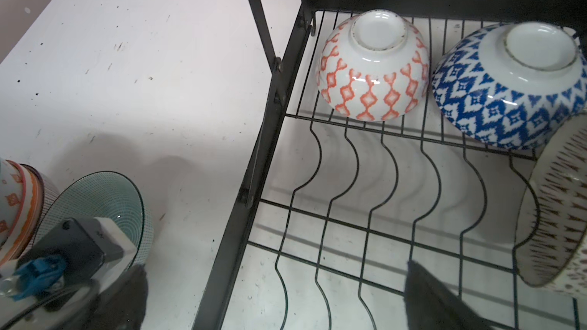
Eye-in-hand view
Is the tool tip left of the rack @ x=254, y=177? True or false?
False

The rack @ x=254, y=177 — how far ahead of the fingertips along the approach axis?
Close to 12 centimeters.

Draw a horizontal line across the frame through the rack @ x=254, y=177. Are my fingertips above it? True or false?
False.

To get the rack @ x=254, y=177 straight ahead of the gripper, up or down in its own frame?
Move the gripper down.

